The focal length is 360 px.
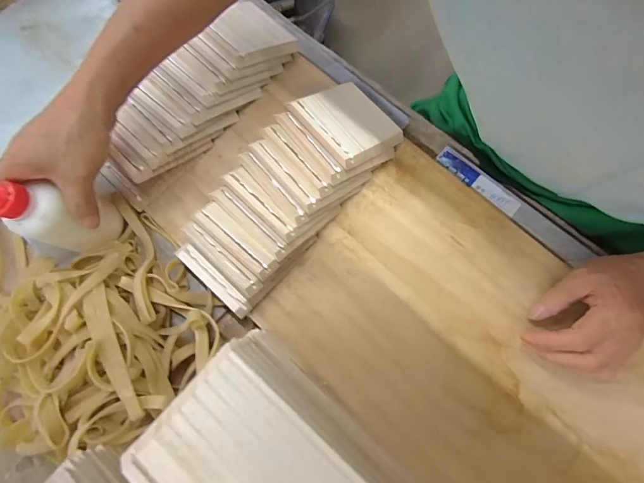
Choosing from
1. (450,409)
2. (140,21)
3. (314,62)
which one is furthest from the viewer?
(314,62)

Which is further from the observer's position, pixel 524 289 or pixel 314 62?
pixel 314 62

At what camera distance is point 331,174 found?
35.0 cm

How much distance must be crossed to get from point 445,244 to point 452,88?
234 mm

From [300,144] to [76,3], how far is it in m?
0.364

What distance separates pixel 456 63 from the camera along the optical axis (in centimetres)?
28.9

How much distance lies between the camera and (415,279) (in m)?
0.369

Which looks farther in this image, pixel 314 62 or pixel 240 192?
pixel 314 62

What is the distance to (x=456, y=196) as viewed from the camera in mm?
391

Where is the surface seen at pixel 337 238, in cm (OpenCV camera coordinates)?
(1.6, -0.3, 38.3)

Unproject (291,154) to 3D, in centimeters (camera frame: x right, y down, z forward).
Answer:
(-3.1, -8.7, 36.2)

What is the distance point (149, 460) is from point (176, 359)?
120 millimetres

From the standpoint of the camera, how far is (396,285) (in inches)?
14.49

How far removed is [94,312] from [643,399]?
509 millimetres

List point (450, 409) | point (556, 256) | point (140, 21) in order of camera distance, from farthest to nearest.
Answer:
point (556, 256) → point (450, 409) → point (140, 21)

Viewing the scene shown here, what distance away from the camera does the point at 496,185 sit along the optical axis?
1.315 feet

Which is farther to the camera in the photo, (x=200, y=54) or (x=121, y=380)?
(x=200, y=54)

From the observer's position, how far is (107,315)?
0.322 m

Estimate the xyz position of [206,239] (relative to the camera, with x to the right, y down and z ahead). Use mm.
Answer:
(-111, -2, 348)

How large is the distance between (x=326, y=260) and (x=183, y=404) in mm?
193

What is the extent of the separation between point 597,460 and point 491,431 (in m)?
0.094

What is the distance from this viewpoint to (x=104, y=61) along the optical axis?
0.927 ft

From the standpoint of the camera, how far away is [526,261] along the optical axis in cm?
36.8
